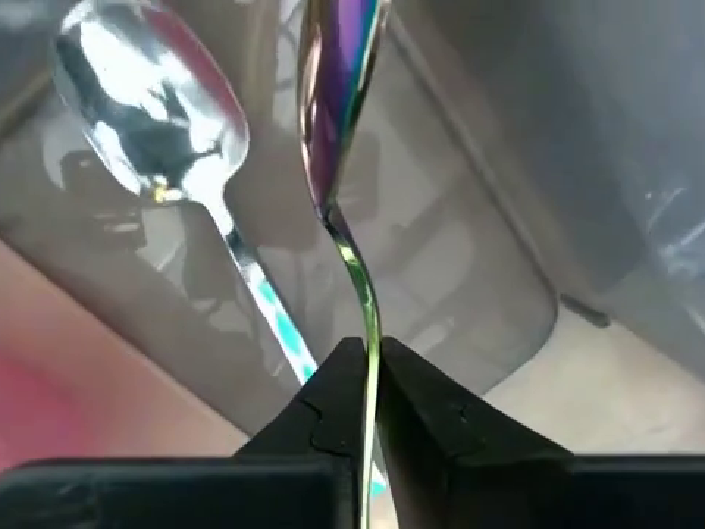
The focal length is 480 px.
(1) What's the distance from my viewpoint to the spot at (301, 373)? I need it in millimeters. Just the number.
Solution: 161
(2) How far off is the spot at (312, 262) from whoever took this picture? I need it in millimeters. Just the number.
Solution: 154
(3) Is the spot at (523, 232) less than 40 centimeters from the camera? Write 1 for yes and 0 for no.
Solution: 1
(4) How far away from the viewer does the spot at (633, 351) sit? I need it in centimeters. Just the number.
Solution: 21.4
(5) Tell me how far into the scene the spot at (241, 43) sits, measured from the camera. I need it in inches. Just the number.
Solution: 4.8
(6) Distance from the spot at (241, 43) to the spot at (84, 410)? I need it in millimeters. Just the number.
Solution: 125
